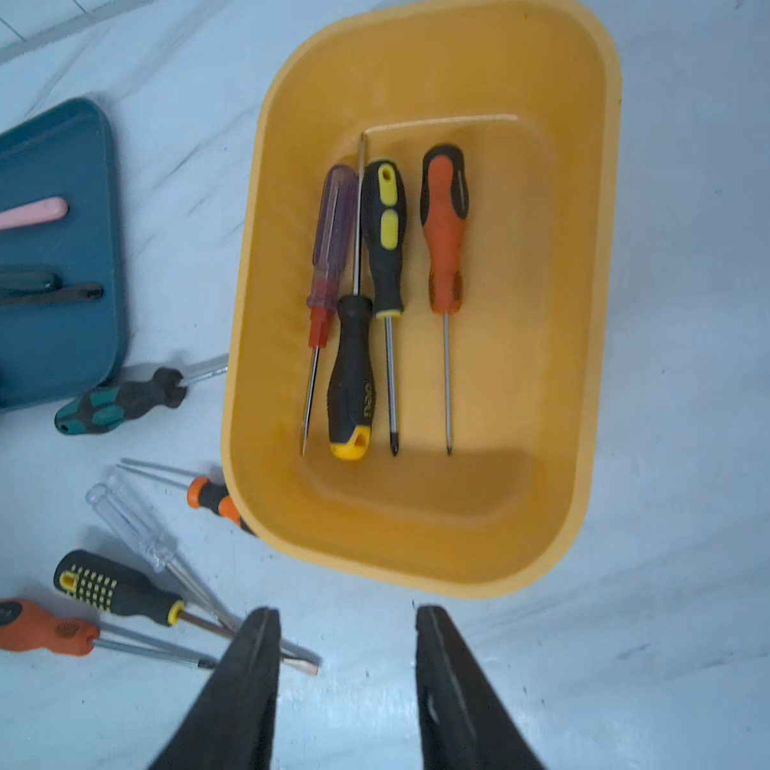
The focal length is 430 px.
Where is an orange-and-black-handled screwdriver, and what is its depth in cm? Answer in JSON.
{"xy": [446, 196], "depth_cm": 22.9}
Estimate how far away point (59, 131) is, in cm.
35.9
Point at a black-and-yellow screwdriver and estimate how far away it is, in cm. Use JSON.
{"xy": [382, 210], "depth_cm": 23.8}
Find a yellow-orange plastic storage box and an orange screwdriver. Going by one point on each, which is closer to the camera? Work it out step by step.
Yellow-orange plastic storage box: at (493, 76), depth ~ 22.9 cm
Orange screwdriver: at (10, 624), depth ~ 30.4 cm
Comparison: 22.9 < 30.4
Answer: yellow-orange plastic storage box
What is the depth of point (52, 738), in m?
0.317
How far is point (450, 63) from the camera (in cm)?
22.6
